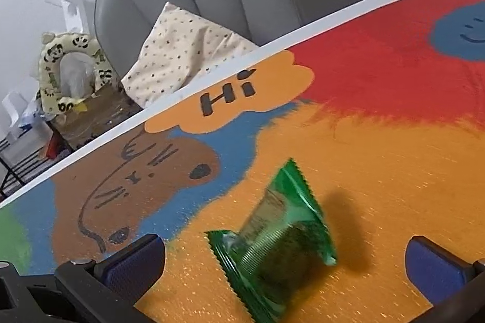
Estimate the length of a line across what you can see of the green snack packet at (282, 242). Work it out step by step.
Actual size ≈ 4.4 cm
Edges: (232, 288), (320, 208)
Apparent size = √((320 − 232)² + (288 − 208)²) = 119 px
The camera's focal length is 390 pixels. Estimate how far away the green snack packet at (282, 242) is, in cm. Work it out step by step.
Distance = focal length × actual size ÷ apparent size = 390 × 4.4 ÷ 119 = 14.4 cm
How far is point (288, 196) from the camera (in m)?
0.14
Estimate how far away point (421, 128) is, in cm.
20.9
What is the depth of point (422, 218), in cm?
16.7
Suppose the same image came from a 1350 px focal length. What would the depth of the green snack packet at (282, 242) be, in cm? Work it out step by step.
Distance = focal length × actual size ÷ apparent size = 1350 × 4.4 ÷ 119 = 49.9 cm
